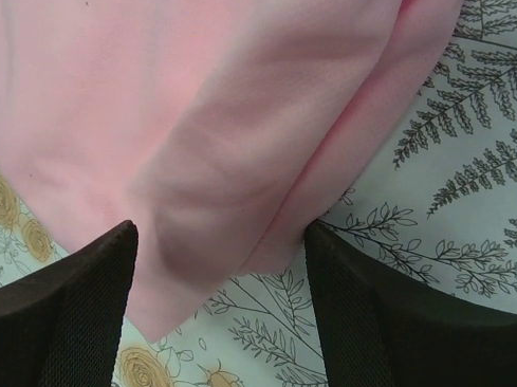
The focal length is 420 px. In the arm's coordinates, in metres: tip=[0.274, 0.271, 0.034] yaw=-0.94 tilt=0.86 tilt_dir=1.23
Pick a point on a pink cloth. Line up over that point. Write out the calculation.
Pink cloth: pixel (191, 77)
Going straight down, the gripper lands at: (219, 230)
Error right in the picture ≈ -0.009 m
Error up in the picture ≈ 0.054 m
Picture right, in the arm's axes = (cos(yaw), sin(yaw)) = (cos(-0.94), sin(-0.94)) = (0.590, -0.808)
Picture up, in the arm's axes = (-sin(yaw), cos(yaw)) = (0.808, 0.590)
Move = error right × picture right + error up × picture up = -0.009 × (0.590, -0.808) + 0.054 × (0.808, 0.590) = (0.038, 0.039) m
New position = tip + move = (0.274, 0.271) + (0.038, 0.039) = (0.312, 0.310) m
Distance to move = √(0.038² + 0.039²) = 0.054 m
Lined up to begin with (within 0.02 m)? 0.054 ≥ 0.02, so no
